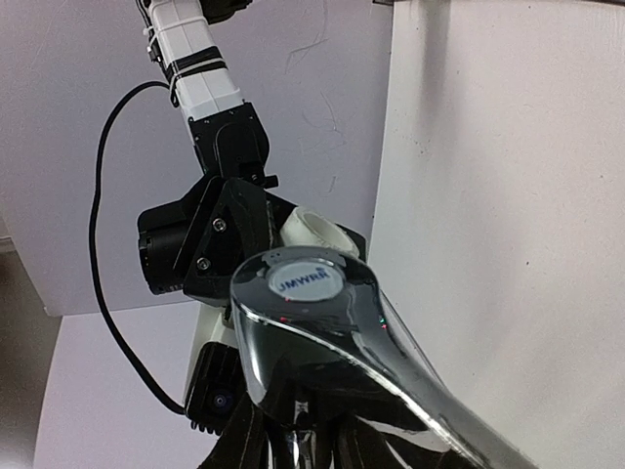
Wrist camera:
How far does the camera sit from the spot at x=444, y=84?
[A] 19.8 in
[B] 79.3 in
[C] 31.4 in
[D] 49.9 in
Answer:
[A]
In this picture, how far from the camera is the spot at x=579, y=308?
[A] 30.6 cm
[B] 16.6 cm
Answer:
[A]
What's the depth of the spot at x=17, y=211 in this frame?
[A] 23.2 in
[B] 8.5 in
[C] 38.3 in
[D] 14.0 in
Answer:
[A]
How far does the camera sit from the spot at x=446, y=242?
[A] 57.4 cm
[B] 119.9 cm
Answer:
[A]
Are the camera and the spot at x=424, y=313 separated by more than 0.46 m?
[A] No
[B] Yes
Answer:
[B]
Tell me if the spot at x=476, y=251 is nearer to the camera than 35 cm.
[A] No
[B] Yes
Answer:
[A]
